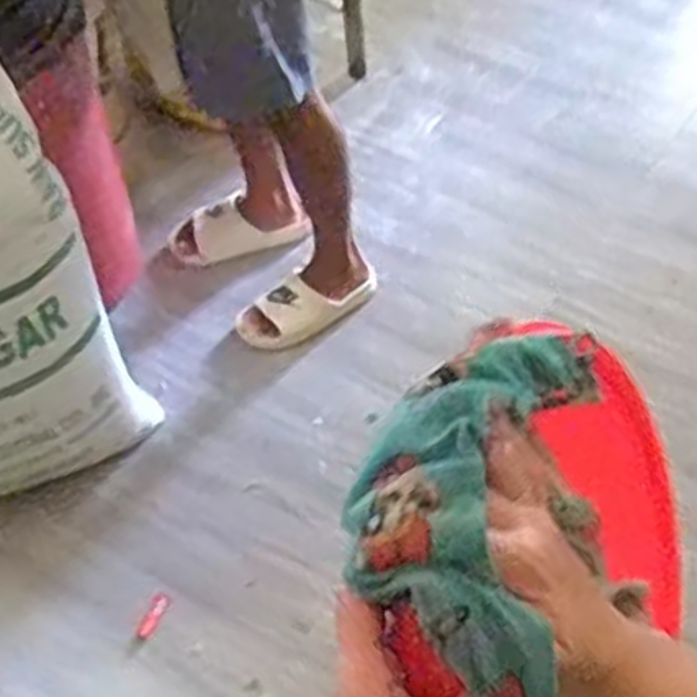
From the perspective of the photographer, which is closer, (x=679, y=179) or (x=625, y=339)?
(x=625, y=339)

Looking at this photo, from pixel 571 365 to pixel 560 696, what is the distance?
16.3 centimetres

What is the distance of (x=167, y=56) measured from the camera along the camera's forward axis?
5.377 feet

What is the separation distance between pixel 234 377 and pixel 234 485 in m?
0.231

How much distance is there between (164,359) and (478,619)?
1598mm

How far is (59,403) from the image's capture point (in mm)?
1627

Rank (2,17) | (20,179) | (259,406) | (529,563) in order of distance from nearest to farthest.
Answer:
1. (529,563)
2. (20,179)
3. (2,17)
4. (259,406)

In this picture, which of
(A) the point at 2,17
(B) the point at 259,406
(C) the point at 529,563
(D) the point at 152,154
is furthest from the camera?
(D) the point at 152,154

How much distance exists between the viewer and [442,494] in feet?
1.379

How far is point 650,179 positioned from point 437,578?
1.802m

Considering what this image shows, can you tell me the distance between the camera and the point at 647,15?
2461mm

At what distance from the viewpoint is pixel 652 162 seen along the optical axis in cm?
216.0

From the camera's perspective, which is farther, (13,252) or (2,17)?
(2,17)

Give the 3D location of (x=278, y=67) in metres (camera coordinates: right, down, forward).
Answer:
(-0.095, -0.397, 1.593)

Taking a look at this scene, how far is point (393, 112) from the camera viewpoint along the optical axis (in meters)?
2.381

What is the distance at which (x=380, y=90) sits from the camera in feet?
7.982

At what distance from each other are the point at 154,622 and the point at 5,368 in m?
0.427

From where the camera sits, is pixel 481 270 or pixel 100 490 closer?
pixel 100 490

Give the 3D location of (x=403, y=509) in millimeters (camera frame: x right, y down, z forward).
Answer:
(22, 64, 420)

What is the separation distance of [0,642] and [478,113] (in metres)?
1.447

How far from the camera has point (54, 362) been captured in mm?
1563

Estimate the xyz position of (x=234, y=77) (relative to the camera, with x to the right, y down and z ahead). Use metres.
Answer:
(-0.162, -0.392, 1.633)

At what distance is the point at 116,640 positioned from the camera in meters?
1.576
